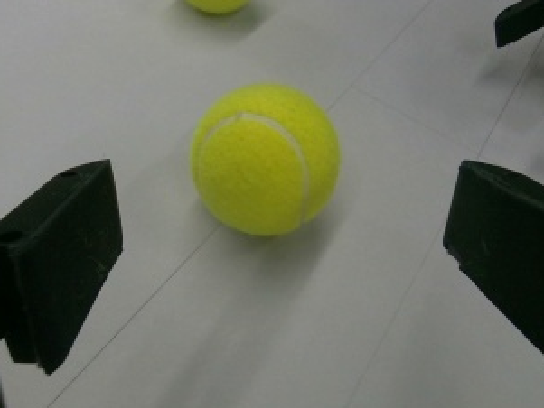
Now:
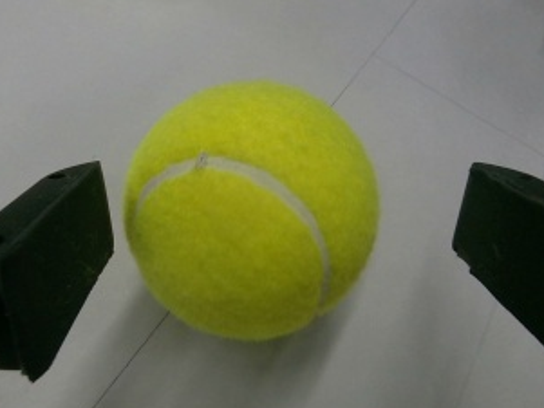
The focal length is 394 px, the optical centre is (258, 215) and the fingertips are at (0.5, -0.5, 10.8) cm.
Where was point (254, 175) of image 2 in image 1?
[267, 121]
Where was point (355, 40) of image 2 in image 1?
[338, 76]
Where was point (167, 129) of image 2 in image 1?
[217, 105]
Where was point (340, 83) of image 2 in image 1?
[326, 103]
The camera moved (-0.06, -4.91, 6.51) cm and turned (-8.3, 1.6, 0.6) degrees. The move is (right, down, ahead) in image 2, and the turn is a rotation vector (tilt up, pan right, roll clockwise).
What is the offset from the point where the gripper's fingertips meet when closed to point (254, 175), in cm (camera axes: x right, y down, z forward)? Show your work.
In image 1: (267, 121)
Lens distortion: small
Corrected for the turn = (267, 121) rotated by (8.3, -1.6, -0.6) degrees = (255, 58)
Parallax in y = 58 − 175 = -117 px
Pixels from centre = 58 − 215 = -157 px
Depth = (focal length × move down − pixels from centre × move ahead) ÷ parallax = (394 × (-4.91) − (-157) × 6.51) ÷ (-117) = (-1934.54 − (-1022.07)) ÷ (-117) = -912.47 ÷ (-117) = 7.8 cm
Right of the camera = (x − centre x) × depth ÷ focal length = (254 − 258) × 7.8 ÷ 394 = -0.1 cm
Down from the camera = (y − centre y) × depth ÷ focal length = (175 − 215) × 7.8 ÷ 394 = -0.8 cm
From the fingertips = (right, down, depth) − fingertips = (-0.1, -0.8, 7.8) − (0.5, -0.5, 10.8) = (-0.6, -0.3, -3.0) cm
Would closing now pinch that exact spot? maybe
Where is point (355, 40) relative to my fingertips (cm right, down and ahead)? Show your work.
In image 1: (338, 76)
Lens distortion: small
Corrected for the turn = (338, 76) rotated by (8.3, -1.6, -0.6) degrees = (330, 8)
Parallax in y = 8 − 40 = -32 px
Pixels from centre = 8 − 215 = -207 px
Depth = (focal length × move down − pixels from centre × move ahead) ÷ parallax = (394 × (-4.91) − (-207) × 6.51) ÷ (-32) = (-1934.54 − (-1347.57)) ÷ (-32) = -586.97 ÷ (-32) = 18.3 cm
Right of the camera = (x − centre x) × depth ÷ focal length = (355 − 258) × 18.3 ÷ 394 = 4.5 cm
Down from the camera = (y − centre y) × depth ÷ focal length = (40 − 215) × 18.3 ÷ 394 = -8.1 cm
From the fingertips = (right, down, depth) − fingertips = (4.5, -8.1, 18.3) − (0.5, -0.5, 10.8) = (4.0, -7.6, 7.5) cm
Would closing now pinch that exact spot? no
